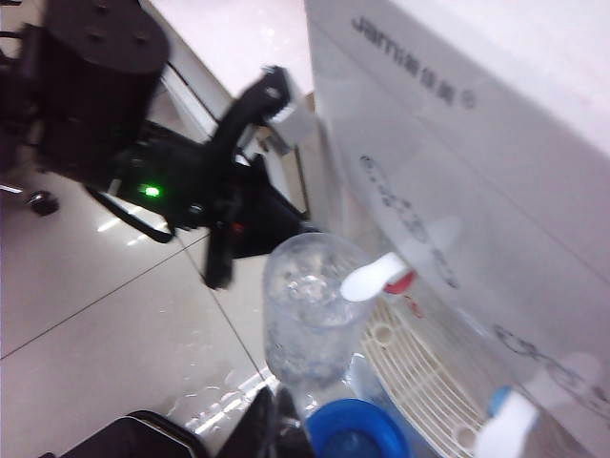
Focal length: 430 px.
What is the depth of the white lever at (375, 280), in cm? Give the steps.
Physical span ≈ 1.8 cm
Edges: (365, 265), (381, 290)
Span in pixels = sqrt((381 - 365)^2 + (290 - 265)^2) = 30 px
Depth = focal length * physical span / span in pixels = 430 * 1.8 / 30 = 25.8 cm
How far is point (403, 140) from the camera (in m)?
0.195
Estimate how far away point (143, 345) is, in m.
1.092
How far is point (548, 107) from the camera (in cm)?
12.3
